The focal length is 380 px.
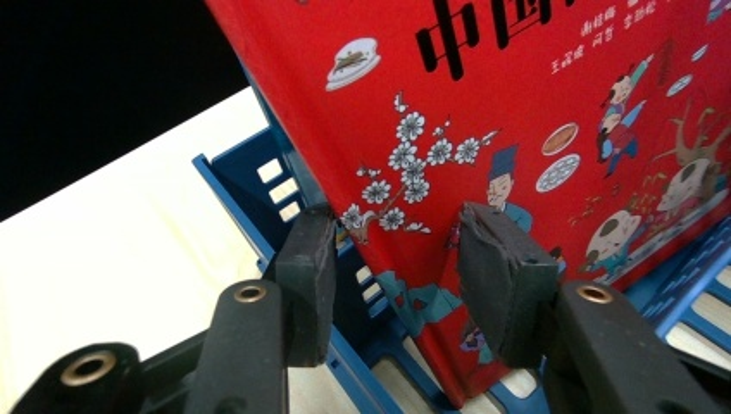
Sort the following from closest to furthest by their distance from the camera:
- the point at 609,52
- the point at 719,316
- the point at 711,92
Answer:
1. the point at 609,52
2. the point at 711,92
3. the point at 719,316

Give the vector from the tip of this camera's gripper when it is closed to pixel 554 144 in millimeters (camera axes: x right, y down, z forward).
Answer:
(53, -27, 9)

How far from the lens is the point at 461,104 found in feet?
0.275

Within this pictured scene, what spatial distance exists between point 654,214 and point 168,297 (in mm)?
272

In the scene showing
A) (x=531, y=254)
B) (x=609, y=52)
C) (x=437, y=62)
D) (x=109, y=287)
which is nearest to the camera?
(x=531, y=254)

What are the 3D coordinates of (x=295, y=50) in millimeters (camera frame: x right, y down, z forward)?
(-14, -33, 78)

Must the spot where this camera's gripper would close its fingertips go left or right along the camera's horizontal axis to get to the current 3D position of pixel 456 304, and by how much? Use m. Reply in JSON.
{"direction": "right", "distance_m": 0.022}

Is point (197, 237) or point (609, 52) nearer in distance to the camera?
point (609, 52)

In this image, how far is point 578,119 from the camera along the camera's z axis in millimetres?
120

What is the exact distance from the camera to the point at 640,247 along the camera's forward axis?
0.180 m

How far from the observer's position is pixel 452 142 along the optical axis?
0.287 feet

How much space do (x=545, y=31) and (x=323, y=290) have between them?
3.47 inches

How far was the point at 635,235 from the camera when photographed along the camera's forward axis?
6.79 inches

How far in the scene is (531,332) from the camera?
0.239 ft

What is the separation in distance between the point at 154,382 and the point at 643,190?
0.183 meters

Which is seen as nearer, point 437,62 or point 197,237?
point 437,62

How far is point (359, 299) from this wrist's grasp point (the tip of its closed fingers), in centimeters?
6.9

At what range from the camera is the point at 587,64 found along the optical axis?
0.110m

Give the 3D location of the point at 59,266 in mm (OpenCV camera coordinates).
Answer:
(-219, 43, 267)

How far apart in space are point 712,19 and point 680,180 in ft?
0.228

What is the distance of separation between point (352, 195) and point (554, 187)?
0.081 m

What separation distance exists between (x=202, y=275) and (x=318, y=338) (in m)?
0.196

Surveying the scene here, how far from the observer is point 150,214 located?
0.286 m

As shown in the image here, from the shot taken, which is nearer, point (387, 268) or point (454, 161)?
point (454, 161)

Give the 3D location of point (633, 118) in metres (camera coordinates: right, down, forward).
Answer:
(0.095, -0.031, 0.131)

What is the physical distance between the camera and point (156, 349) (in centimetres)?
21.6

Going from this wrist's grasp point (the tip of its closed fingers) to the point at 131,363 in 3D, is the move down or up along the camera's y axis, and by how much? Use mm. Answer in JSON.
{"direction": "down", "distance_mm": 17}
